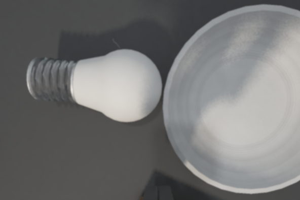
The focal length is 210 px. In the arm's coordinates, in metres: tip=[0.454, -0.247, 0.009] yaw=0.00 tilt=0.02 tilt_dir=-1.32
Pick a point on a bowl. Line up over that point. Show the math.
Bowl: pixel (246, 99)
Spot straight below the gripper: (157, 169)
Gap right in the picture ≈ 0.062 m
Gap up in the picture ≈ 0.052 m
Picture right, in the arm's axes = (cos(yaw), sin(yaw)) = (cos(0.00), sin(0.00)) = (1.000, 0.000)
Picture up, in the arm's axes = (-sin(yaw), cos(yaw)) = (0.000, 1.000)
Move = gap right × picture right + gap up × picture up = 0.062 × (1.000, 0.000) + 0.052 × (0.000, 1.000) = (0.062, 0.052) m
New position = tip + move = (0.454, -0.247) + (0.062, 0.052) = (0.516, -0.195) m
Distance to move = √(0.062² + 0.052²) = 0.081 m
Already lined up (within 0.02 m)? 0.081 ≥ 0.02, so no
